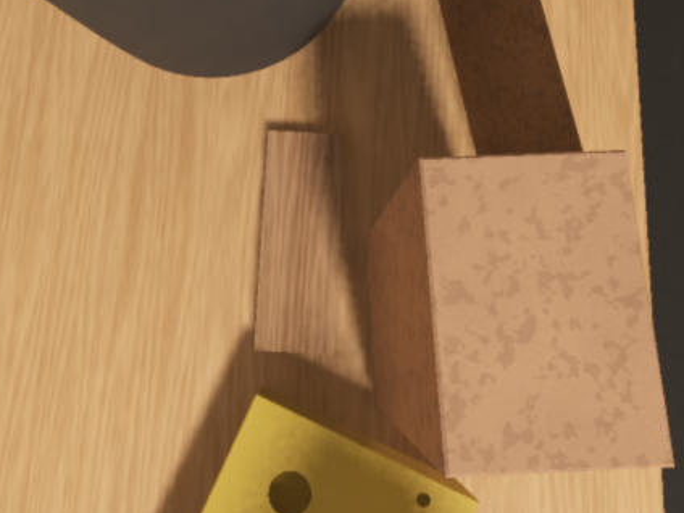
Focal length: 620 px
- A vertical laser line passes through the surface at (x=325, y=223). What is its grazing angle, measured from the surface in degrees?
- 90 deg.
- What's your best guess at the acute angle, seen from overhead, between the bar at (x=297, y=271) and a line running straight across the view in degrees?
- 88 deg.
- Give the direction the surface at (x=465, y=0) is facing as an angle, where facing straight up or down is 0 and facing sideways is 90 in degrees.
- 90 deg.
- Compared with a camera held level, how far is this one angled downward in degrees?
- 83 deg.
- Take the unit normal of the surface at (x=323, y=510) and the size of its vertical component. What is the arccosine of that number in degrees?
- 0 deg.
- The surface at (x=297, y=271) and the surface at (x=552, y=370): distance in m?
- 0.14 meters.
